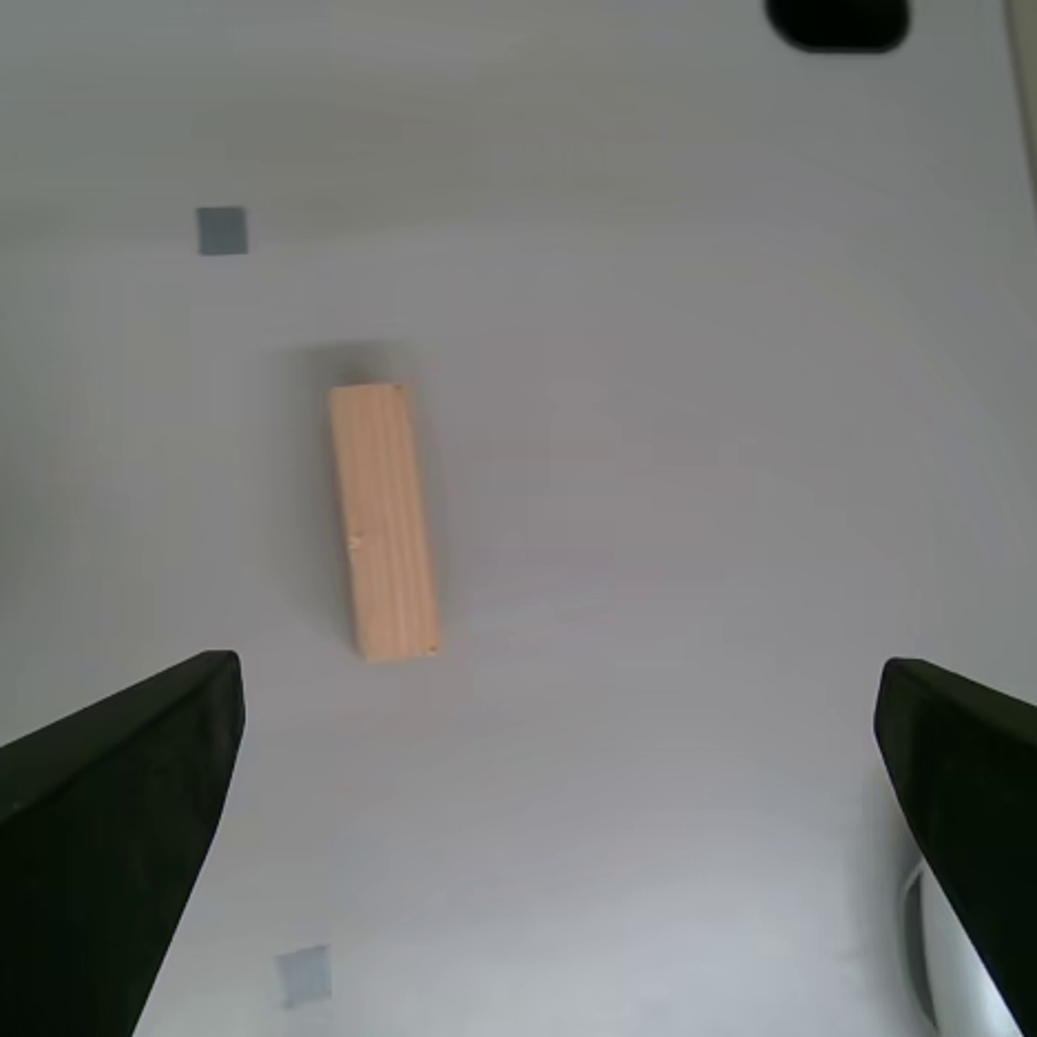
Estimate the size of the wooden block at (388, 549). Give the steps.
Physical span ≈ 12.3 cm
Opposite edges: (368, 386), (402, 658)
Apparent span = √((402 - 368)² + (658 - 386)²) = 274 px
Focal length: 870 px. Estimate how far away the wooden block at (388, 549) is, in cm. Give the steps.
Distance from the camera = focal length × physical span / apparent span = 870 × 12.3 / 274 = 39.1 cm
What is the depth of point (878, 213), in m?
0.51
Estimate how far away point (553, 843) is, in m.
0.45
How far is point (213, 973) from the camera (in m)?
0.42
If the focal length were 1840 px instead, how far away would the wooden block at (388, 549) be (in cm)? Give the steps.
Distance from the camera = focal length × physical span / apparent span = 1840 × 12.3 / 274 = 82.6 cm
